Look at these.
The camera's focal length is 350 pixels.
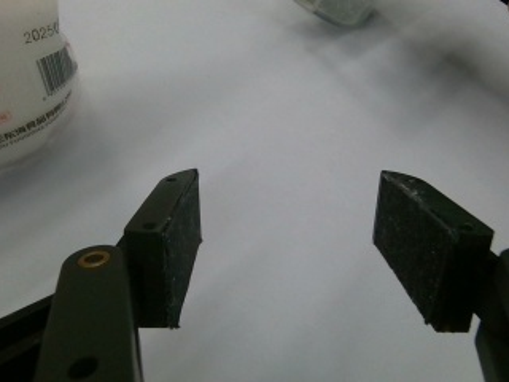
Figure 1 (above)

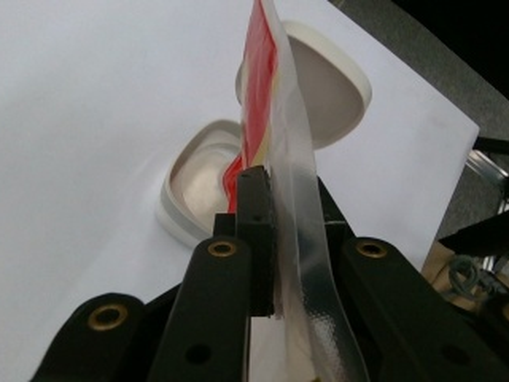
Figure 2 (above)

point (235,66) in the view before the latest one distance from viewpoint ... 24.5 cm
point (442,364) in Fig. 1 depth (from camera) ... 18.0 cm
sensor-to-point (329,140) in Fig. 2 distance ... 21.2 cm
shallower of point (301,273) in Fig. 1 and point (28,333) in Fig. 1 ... Point (28,333) in Fig. 1
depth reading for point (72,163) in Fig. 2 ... 28.8 cm
